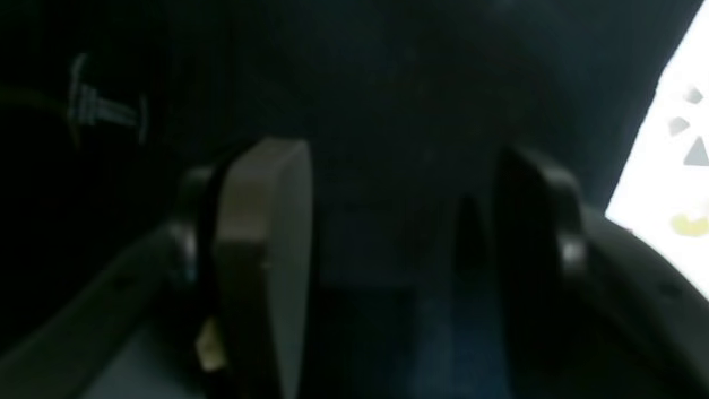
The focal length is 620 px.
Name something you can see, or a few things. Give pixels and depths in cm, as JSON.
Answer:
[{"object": "t-shirt", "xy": [347, 5], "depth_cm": 19.0}]

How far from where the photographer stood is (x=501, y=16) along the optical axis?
0.597 ft

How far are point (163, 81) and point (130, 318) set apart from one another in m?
0.139

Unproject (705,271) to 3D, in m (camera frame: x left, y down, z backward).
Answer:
(-0.120, 0.025, -0.202)

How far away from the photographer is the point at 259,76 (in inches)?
7.74

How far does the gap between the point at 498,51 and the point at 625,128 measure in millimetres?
49

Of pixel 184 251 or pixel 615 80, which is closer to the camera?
pixel 184 251

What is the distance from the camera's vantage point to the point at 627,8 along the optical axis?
190 mm

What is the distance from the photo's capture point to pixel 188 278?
0.088 meters

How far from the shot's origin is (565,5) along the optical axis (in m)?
0.184

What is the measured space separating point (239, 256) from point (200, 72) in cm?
12.7

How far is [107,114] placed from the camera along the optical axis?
0.201 metres

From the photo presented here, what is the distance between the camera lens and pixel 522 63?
182 mm

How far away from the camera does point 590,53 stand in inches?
7.18

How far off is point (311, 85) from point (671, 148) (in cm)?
12.2

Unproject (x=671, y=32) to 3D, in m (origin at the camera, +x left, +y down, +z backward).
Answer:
(-0.103, -0.054, -0.200)
